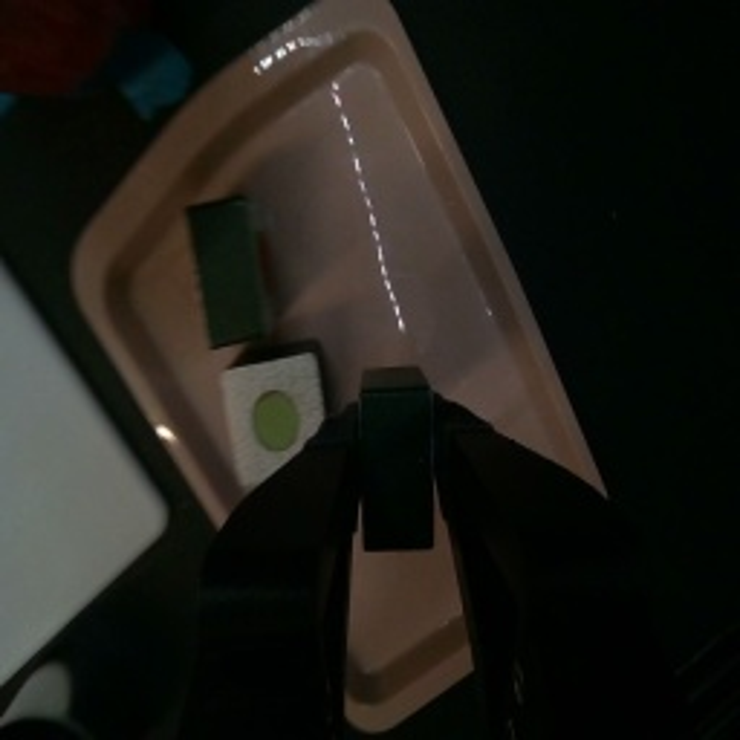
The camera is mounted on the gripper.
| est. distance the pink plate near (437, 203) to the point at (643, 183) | 94 mm |
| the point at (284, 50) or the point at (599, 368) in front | the point at (284, 50) |
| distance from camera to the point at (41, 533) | 193 mm |
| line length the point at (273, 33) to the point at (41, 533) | 184 mm |
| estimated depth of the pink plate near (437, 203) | 189 mm |
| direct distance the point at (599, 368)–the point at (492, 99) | 104 mm |
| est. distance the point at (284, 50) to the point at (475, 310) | 109 mm |
